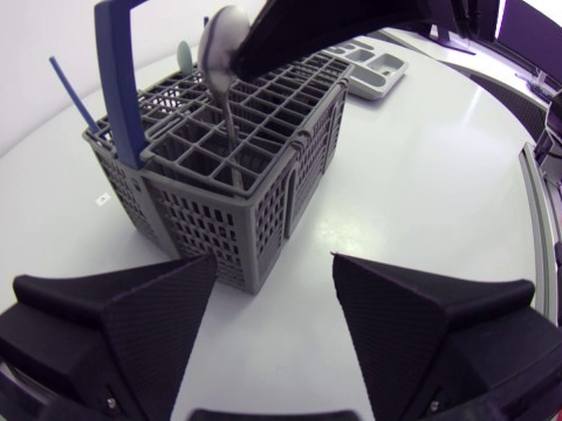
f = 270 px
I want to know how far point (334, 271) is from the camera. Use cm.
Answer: 10.6
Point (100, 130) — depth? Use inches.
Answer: 5.8
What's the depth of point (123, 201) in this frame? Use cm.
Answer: 19.8
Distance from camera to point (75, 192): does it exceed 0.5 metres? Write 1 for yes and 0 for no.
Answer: 0
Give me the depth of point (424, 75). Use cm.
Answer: 58.1
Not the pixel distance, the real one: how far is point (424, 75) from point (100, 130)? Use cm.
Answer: 74.6
